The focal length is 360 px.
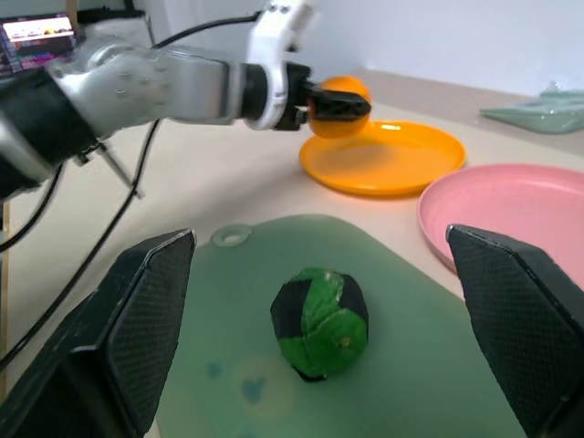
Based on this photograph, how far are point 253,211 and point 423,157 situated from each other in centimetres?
22.6

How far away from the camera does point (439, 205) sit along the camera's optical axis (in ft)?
1.163

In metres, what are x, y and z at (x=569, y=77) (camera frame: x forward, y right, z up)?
(0.547, 0.433, 0.217)

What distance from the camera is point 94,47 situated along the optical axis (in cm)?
23.4

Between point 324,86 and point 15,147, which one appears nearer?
point 15,147

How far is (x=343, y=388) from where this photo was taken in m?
0.214

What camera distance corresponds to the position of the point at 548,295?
0.205ft

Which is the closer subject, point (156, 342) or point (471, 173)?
point (156, 342)

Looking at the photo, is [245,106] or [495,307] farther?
[245,106]

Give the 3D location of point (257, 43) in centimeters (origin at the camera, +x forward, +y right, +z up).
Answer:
(32.2, -2.6, 15.7)

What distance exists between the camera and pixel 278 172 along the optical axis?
47.2 cm

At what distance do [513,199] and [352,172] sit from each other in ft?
0.559

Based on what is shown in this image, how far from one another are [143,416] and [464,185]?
381 mm

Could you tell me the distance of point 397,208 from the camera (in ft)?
1.211

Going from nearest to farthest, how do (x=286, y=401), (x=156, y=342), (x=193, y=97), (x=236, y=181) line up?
(x=156, y=342) → (x=286, y=401) → (x=193, y=97) → (x=236, y=181)

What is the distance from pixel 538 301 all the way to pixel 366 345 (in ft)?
0.537

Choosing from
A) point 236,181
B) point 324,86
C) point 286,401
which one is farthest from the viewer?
point 236,181

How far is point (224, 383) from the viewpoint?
0.740 feet

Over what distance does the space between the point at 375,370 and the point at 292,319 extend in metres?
0.065

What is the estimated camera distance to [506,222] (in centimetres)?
32.3

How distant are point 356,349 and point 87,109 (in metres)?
0.225

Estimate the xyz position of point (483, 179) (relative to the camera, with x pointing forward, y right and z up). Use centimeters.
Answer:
(37.7, 20.6, 4.2)

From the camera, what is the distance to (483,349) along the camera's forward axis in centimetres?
8.3
